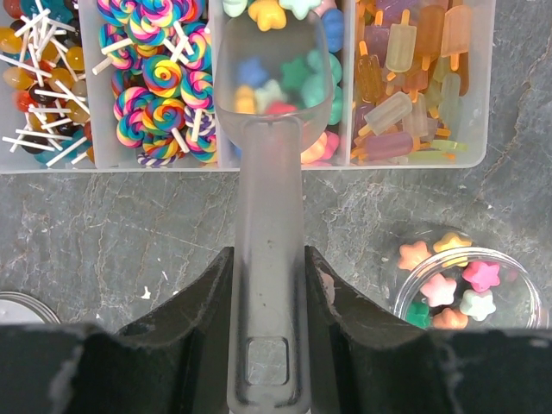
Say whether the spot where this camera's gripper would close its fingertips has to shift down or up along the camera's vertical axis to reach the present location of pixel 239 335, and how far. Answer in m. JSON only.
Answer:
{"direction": "down", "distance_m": 0.020}

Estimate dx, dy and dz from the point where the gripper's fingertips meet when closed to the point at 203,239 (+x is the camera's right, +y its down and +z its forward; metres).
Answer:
(-0.052, 0.005, 0.128)

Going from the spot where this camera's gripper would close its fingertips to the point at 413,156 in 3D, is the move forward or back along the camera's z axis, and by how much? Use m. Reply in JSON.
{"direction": "forward", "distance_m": 0.076}

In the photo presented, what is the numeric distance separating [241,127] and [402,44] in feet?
0.37

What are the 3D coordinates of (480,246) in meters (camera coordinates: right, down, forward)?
(0.146, 0.028, 0.265)

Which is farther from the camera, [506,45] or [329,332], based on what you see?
[506,45]

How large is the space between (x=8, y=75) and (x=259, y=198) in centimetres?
20.1

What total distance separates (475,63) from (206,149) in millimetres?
158

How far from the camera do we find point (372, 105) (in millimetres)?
226

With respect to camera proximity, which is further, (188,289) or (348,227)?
(348,227)

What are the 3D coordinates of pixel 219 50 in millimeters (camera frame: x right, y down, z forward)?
(-32, -89, 212)

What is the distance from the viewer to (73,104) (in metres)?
0.24

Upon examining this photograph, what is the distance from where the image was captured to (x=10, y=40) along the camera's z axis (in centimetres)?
22.1

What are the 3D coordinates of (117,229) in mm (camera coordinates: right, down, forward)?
(-119, 17, 280)

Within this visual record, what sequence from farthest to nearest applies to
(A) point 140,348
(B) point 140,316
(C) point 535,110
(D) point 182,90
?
(B) point 140,316, (C) point 535,110, (D) point 182,90, (A) point 140,348

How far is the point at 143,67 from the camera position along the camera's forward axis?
0.22m

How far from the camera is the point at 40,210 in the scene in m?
0.28

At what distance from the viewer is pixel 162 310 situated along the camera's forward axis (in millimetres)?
87

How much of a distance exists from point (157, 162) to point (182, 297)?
0.512ft

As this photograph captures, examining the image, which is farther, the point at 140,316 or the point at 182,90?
the point at 140,316

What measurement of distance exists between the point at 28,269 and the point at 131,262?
8.6cm

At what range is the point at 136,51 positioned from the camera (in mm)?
224

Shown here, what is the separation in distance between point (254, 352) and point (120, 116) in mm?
181

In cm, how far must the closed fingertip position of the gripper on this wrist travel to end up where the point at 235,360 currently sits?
4.8

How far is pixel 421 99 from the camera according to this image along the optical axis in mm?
223

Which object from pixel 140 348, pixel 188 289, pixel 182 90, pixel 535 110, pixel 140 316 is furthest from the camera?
pixel 140 316

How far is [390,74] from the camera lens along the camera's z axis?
0.724 feet
